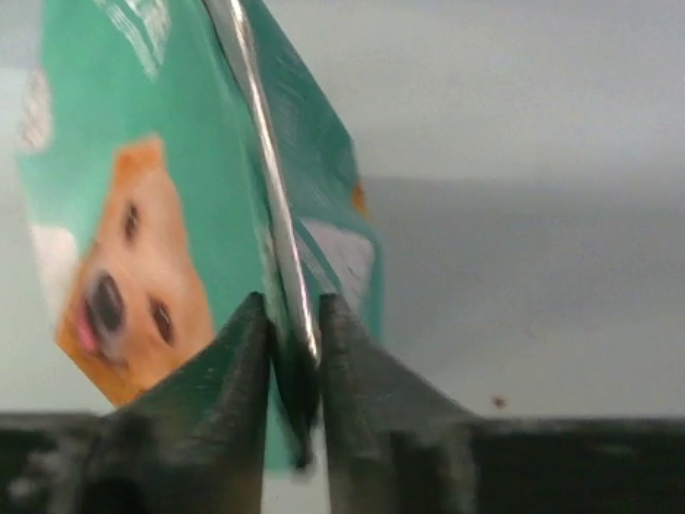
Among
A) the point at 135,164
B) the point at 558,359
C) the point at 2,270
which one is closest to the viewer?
the point at 135,164

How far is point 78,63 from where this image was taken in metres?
0.234

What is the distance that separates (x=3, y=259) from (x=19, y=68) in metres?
0.163

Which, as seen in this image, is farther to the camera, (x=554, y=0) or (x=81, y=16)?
(x=554, y=0)

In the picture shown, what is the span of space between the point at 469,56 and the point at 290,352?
0.500 metres

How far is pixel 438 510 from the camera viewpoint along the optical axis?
0.037m

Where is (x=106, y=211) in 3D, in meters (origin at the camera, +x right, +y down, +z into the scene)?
(-0.090, -0.017, 0.234)

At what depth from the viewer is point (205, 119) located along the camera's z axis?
0.603 ft

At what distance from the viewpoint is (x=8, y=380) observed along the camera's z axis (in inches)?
17.06

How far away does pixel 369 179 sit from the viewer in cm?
52.1

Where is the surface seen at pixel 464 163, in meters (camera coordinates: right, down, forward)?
(0.102, -0.080, 0.541)

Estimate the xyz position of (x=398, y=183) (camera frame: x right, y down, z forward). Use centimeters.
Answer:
(4.5, -6.1, 52.5)

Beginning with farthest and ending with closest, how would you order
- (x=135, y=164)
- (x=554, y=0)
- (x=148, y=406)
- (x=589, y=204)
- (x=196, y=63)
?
(x=554, y=0), (x=589, y=204), (x=135, y=164), (x=196, y=63), (x=148, y=406)

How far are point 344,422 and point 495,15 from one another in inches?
22.76

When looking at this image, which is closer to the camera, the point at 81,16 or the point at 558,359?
the point at 81,16

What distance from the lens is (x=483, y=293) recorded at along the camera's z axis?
0.514 metres

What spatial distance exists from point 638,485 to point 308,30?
55.8cm

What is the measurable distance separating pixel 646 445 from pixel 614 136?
1.956 ft

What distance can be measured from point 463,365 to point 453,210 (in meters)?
0.126

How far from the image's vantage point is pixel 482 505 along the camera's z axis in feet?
0.109

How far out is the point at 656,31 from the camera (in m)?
0.616

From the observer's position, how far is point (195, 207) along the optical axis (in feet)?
0.631

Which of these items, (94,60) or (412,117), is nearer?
(94,60)
